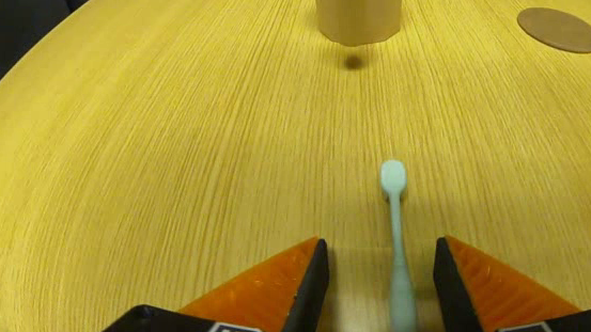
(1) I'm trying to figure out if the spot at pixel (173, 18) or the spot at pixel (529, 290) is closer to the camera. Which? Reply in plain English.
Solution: the spot at pixel (529, 290)
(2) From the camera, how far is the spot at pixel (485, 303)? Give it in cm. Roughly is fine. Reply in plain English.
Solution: It's 9 cm away.
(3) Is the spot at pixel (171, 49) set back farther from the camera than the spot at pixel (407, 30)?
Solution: yes
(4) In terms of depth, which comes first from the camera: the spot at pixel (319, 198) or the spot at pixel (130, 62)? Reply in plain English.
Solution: the spot at pixel (319, 198)
